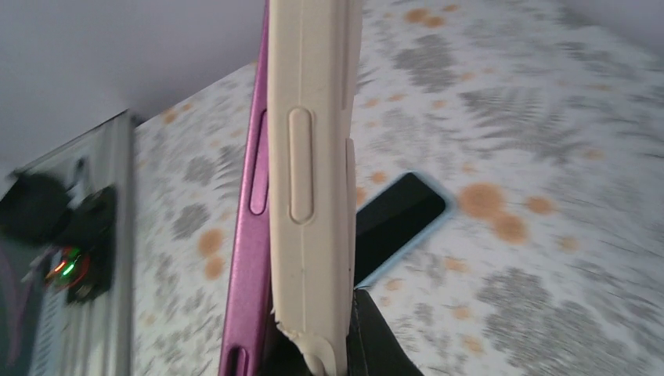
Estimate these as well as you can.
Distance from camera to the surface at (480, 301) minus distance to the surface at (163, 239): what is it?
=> roughly -17.3 cm
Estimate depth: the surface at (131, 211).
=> roughly 53.9 cm
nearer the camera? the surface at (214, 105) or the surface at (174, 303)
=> the surface at (174, 303)
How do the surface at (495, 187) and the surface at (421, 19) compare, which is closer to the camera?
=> the surface at (495, 187)
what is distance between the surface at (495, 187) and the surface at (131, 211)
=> roughly 53.4 cm
